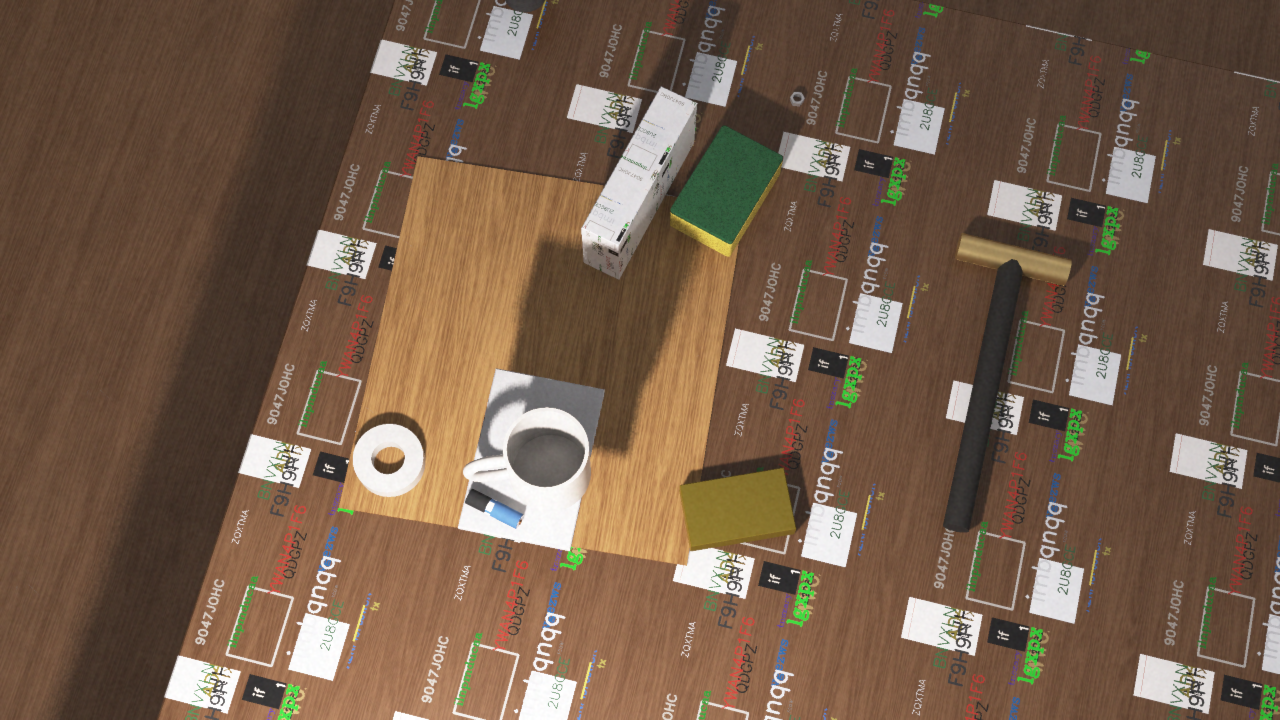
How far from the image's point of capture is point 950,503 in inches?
64.00

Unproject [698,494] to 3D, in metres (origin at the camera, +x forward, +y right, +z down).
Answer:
(1.618, 0.055, 0.126)

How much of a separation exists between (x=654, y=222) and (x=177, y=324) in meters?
0.916

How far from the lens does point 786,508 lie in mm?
1615

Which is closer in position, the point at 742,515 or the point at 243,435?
the point at 742,515

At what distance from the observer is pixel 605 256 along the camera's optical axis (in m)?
1.666

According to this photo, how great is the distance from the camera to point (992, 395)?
1654mm

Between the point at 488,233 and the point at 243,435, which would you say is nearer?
the point at 488,233

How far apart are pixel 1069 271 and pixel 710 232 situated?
35.4 cm

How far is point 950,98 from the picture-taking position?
1.774 meters

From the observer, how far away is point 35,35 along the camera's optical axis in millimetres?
2500

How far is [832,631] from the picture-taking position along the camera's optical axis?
160.8 centimetres

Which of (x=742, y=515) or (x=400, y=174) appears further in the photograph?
(x=400, y=174)

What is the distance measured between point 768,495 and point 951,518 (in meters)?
0.173

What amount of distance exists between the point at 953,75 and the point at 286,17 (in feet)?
3.706

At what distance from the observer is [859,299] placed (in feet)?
5.602

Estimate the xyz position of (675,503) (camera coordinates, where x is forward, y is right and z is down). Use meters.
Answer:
(1.642, 0.034, 0.137)
